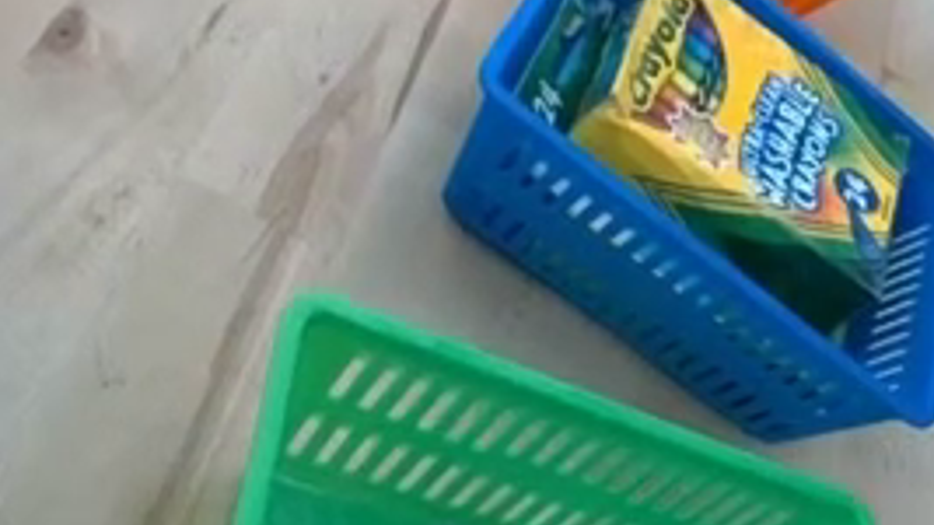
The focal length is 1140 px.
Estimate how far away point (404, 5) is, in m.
0.337
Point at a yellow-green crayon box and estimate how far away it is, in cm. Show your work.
Pixel: (746, 99)
Edges: (613, 38), (883, 249)
Span in the image = √((883 − 613)² + (249 − 38)²) = 343 px
Real span ≈ 9.5 cm
Distance = focal length × real span / span in the image = 1140 × 9.5 / 343 = 31.6 cm
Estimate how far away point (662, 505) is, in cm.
26.3
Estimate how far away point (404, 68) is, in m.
0.327
